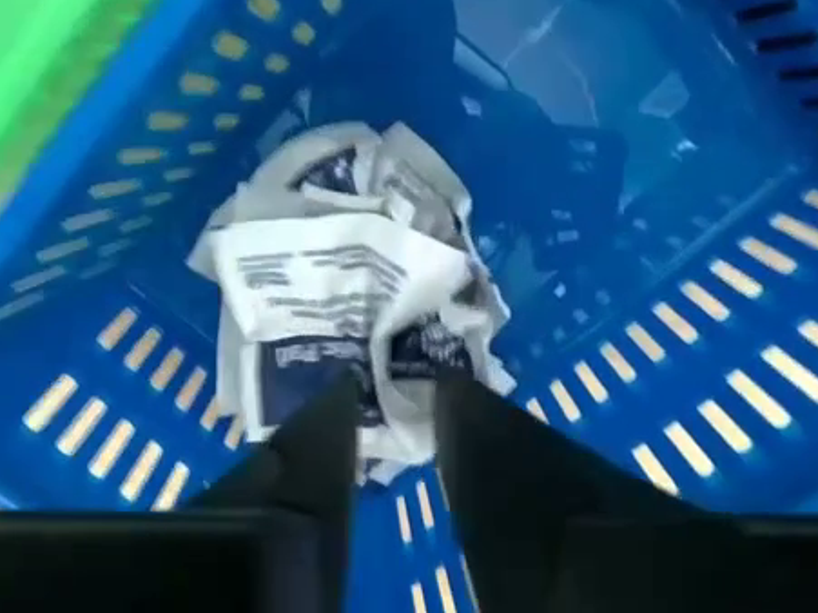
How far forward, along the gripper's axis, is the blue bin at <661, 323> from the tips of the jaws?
1.6 centimetres
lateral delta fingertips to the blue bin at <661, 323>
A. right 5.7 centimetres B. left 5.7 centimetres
A
